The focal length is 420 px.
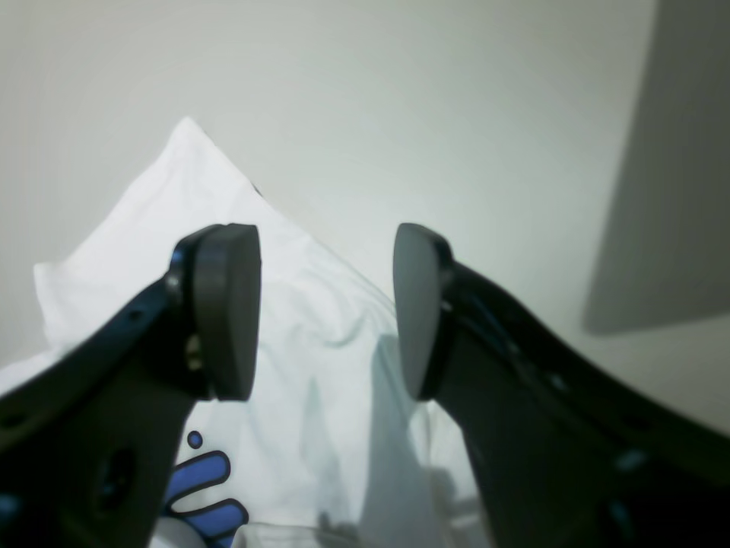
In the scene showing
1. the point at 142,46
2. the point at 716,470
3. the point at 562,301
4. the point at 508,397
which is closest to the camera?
the point at 716,470

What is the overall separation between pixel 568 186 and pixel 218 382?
0.222 metres

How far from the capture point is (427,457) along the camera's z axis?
0.724ft

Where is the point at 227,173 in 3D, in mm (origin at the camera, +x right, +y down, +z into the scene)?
(-95, -70, 285)

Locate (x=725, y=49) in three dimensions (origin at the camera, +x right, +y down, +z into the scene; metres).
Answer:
(0.202, -0.126, 0.239)

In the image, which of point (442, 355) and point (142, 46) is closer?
point (442, 355)

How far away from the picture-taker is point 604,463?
5.0 centimetres

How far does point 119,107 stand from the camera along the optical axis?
1.044 ft

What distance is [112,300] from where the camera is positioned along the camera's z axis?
282 millimetres

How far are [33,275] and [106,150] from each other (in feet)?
0.362

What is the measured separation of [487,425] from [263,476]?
0.198 metres

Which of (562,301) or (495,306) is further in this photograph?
(562,301)

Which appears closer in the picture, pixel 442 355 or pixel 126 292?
pixel 442 355

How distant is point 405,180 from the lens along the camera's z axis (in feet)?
0.849

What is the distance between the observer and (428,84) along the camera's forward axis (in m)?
0.270

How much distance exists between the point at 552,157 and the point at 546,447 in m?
0.222

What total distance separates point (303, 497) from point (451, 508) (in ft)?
0.260

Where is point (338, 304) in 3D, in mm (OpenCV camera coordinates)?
(-16, 18, 248)

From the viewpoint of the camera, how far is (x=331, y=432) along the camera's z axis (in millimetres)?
233

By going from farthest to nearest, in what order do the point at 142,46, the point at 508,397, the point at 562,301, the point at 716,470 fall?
the point at 142,46, the point at 562,301, the point at 508,397, the point at 716,470

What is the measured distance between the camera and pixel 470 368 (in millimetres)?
81

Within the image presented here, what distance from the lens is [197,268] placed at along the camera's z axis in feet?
0.269
